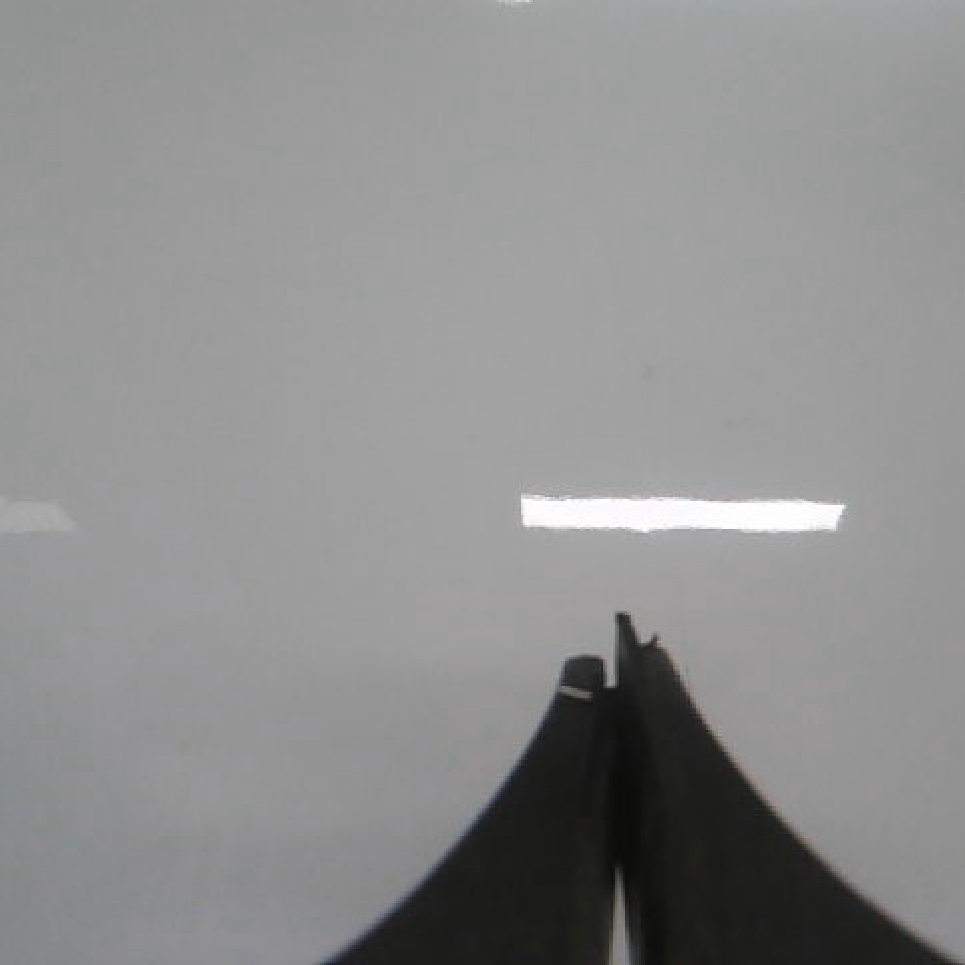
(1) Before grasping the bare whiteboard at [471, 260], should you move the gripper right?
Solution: no
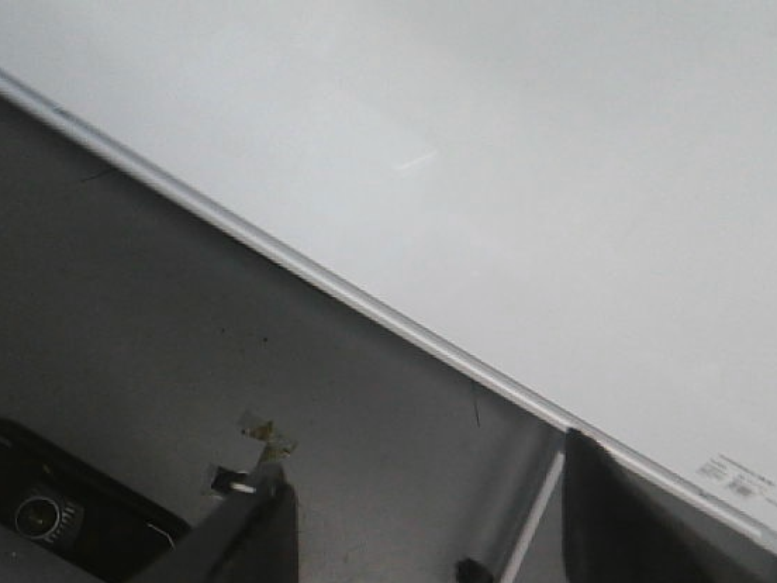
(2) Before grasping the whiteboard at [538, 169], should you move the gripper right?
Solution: yes
